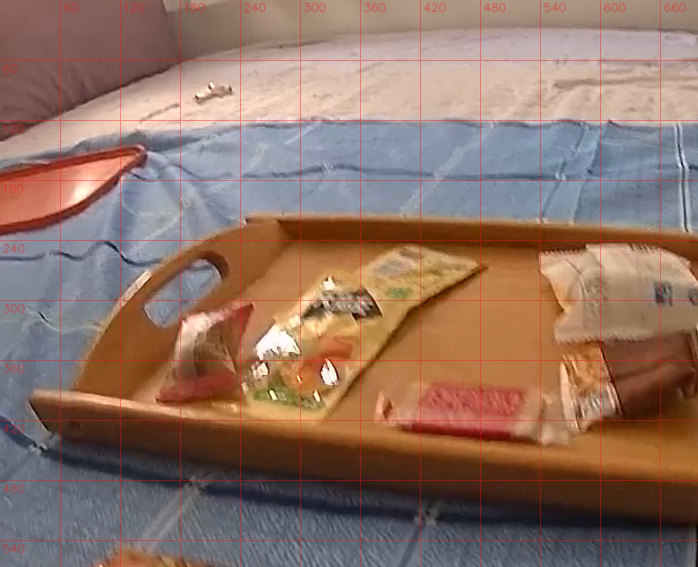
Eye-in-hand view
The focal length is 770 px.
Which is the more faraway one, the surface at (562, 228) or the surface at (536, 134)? surface at (536, 134)
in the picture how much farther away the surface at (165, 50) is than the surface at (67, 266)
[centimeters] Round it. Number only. 121
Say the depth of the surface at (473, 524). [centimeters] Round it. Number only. 29
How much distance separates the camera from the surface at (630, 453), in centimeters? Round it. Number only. 31
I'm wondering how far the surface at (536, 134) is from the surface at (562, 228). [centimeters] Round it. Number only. 34
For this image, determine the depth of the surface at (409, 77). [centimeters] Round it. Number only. 121
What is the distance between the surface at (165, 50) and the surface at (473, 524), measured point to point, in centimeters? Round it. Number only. 176
